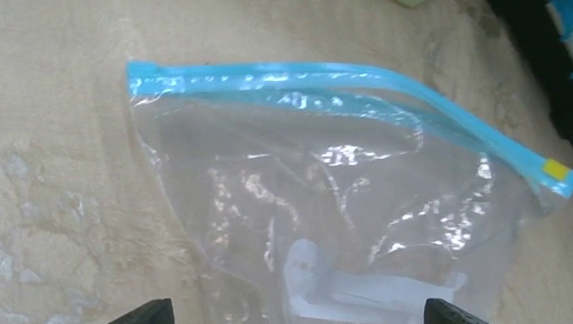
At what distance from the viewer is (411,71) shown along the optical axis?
0.32m

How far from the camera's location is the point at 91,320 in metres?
0.24

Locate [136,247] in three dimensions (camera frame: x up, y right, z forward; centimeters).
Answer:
(-4.4, -7.7, 24.9)

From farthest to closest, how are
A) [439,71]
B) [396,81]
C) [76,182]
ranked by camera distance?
1. [439,71]
2. [76,182]
3. [396,81]

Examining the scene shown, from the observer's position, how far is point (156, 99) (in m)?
0.22

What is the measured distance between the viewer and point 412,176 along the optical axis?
0.832ft

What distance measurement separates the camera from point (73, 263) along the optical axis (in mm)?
240

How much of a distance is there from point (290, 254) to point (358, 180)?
0.05 metres

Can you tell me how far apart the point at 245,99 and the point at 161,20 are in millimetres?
82

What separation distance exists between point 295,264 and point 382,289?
0.139 feet

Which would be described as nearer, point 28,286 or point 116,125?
point 28,286

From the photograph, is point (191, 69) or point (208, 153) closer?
point (191, 69)

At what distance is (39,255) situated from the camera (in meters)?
0.23

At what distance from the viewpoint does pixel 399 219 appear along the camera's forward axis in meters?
0.25

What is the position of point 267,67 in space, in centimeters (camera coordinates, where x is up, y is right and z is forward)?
(4.3, -0.9, 22.4)

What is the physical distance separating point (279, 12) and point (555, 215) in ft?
0.78

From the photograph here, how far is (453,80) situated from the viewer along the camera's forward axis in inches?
12.77

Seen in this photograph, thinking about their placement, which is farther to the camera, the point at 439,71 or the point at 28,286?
the point at 439,71

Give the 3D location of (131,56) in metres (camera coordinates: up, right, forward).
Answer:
(0.056, -0.082, 0.263)

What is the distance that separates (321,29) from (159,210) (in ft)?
0.48

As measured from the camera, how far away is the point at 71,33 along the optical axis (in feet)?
0.84

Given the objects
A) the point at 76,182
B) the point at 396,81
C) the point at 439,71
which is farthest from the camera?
the point at 439,71

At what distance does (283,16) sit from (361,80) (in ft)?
0.31
